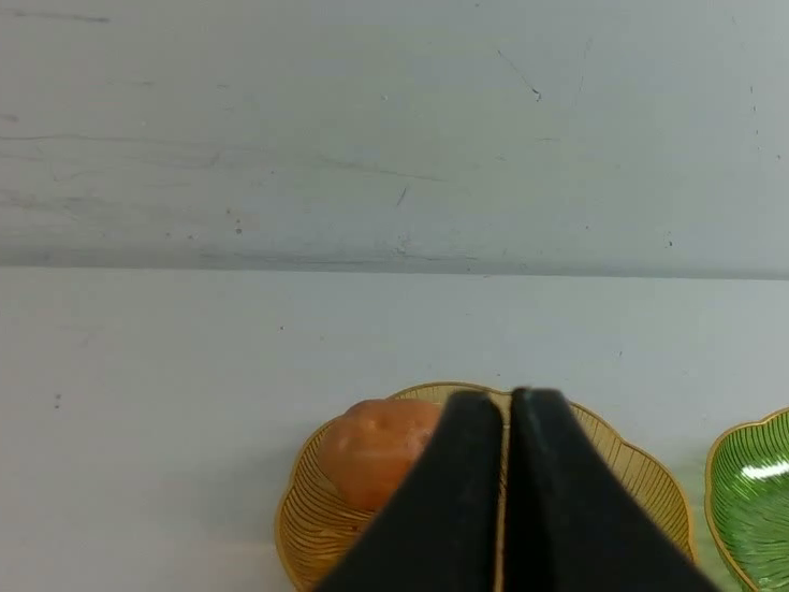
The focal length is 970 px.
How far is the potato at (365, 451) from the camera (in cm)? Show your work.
Physical size ~ 6.8 cm
Opposite edges: (338, 492), (402, 398)
Size in the image = sqrt((402 - 338)**2 + (492 - 398)**2) = 114 px
Depth = focal length * physical size / size in the image = 970 * 6.8 / 114 = 57.9 cm
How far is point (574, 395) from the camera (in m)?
0.751
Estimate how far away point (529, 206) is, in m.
0.897
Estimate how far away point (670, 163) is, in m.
0.899
